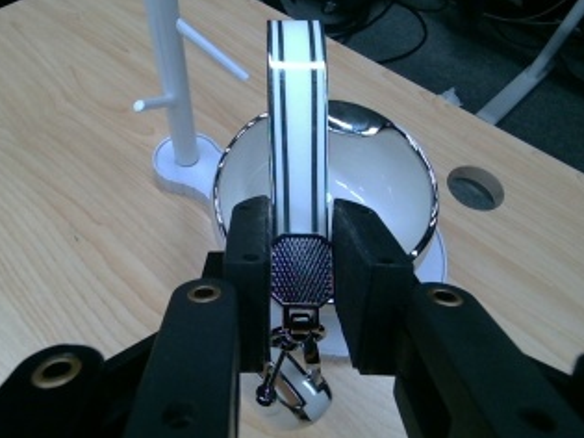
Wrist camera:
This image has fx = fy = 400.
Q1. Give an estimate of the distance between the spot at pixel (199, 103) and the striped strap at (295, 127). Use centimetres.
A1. 32 cm.

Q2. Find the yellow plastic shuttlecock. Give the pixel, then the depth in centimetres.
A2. Yellow plastic shuttlecock not found.

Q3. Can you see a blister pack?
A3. No.

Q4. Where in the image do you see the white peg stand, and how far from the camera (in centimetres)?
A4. (173, 99), 28 cm

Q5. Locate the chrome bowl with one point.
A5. (358, 171)

